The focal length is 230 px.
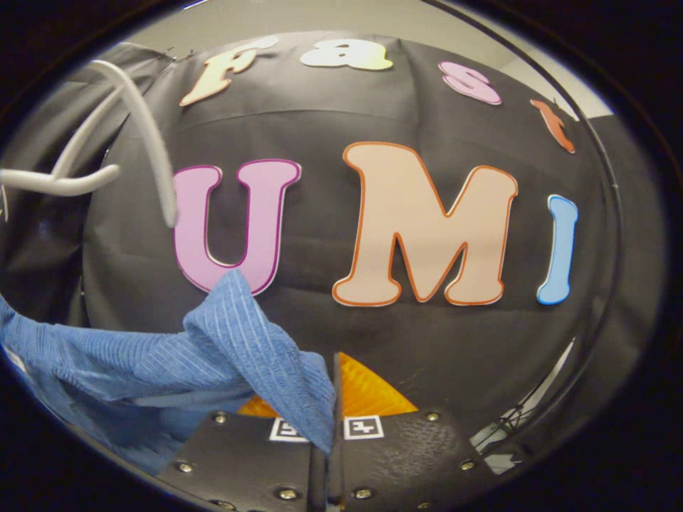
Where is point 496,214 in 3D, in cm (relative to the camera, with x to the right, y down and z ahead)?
(29.5, -9.0, 35.2)

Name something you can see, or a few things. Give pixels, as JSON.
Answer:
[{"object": "hanger", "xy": [79, 185]}, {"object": "garment", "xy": [210, 363]}]

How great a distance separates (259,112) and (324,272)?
14.92 inches

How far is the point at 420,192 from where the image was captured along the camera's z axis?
13.35 inches

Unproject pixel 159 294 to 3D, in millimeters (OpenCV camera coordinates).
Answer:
(-373, 89, 354)

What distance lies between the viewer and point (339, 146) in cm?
34.2

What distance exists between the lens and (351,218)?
35.0 cm

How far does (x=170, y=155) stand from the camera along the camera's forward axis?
1.109 feet

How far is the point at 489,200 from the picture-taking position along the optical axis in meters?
0.35

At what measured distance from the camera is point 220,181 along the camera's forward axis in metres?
0.35

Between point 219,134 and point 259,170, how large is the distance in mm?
160

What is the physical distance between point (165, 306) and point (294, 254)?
31.6 centimetres

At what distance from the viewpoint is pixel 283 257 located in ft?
1.18

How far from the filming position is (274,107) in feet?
1.14

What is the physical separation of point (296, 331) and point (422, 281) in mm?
238
